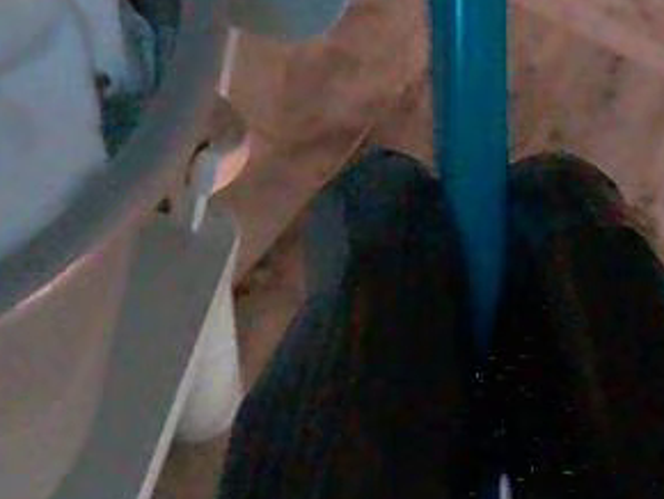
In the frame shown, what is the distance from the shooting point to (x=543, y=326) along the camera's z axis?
7.2 centimetres

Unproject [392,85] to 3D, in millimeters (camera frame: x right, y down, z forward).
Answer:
(77, -204, 1132)

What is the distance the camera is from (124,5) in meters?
0.334

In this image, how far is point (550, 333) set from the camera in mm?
71

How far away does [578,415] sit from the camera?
0.066 metres

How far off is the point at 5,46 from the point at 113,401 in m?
0.296

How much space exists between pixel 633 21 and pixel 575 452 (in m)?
1.357

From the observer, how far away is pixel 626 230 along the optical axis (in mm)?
77

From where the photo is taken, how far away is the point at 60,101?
0.287 meters

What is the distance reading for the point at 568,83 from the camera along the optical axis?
1.201 metres

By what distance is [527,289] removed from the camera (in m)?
0.077

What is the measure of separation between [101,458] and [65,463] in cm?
3.4

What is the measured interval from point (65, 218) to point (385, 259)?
190mm

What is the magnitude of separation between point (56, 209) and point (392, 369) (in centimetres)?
20.4

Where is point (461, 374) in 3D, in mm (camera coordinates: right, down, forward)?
(9, 9, 67)

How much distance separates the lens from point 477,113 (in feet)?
0.268

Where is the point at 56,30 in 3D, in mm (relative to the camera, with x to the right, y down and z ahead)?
(-91, -73, 308)
